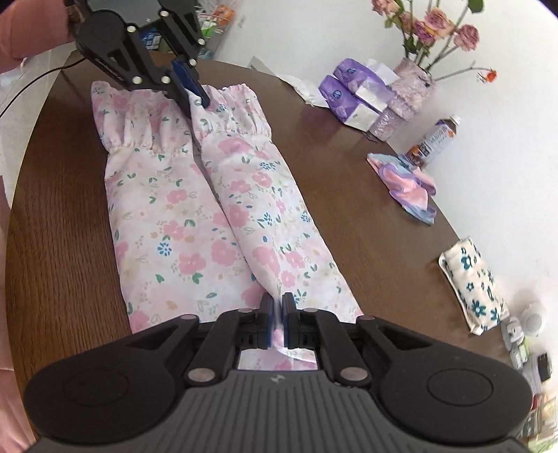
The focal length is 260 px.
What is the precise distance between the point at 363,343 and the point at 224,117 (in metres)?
0.248

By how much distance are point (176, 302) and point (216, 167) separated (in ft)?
0.393

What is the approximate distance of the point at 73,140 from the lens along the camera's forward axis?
0.592ft

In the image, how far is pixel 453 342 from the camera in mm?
289

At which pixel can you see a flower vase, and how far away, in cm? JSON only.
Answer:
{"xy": [401, 100], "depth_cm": 54.6}

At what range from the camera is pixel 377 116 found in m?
0.560

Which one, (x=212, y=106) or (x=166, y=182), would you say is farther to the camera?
(x=212, y=106)

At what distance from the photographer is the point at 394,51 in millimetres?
621

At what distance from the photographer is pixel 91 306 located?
12.5 centimetres

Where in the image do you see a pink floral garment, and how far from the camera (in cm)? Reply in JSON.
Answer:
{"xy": [195, 222], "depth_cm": 17.9}

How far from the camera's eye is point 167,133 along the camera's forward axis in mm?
215

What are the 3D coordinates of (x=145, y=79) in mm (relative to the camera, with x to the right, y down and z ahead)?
(-115, -134, 171)

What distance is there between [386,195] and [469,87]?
0.458 meters

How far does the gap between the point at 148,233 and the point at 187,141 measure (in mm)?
109

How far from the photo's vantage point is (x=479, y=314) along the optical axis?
1.066 ft

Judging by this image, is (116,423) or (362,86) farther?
(362,86)

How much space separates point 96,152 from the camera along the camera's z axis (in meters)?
0.188

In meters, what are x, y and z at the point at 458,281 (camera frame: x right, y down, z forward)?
(0.303, 0.078, 0.359)

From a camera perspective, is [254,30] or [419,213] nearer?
[419,213]
